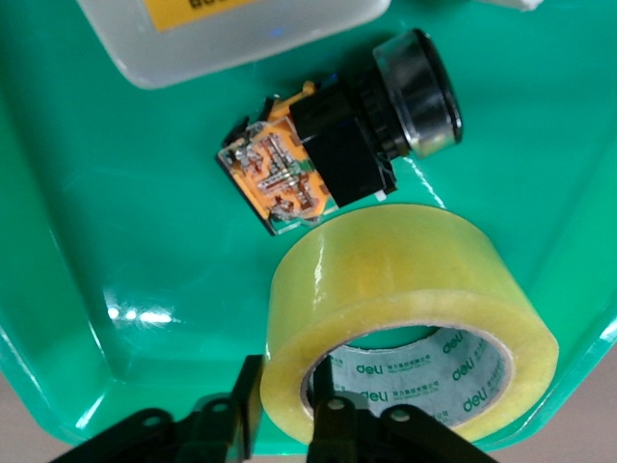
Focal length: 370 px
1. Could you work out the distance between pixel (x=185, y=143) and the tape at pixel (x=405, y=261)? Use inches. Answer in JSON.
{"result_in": 3.4}
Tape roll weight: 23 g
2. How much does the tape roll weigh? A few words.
23 g
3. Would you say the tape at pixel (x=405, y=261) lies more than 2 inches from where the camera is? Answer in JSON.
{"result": true}
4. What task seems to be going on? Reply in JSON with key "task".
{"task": "gripping the roll of tape in the green tray"}
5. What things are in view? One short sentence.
A green tray holds a roll of tape, a black and orange electrical-looking part and part of a translucent white container, with black gripper fingers in front.
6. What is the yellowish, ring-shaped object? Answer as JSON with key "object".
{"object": "roll of packing tape"}
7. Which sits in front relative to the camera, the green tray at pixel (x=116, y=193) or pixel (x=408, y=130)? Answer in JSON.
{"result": "pixel (x=408, y=130)"}
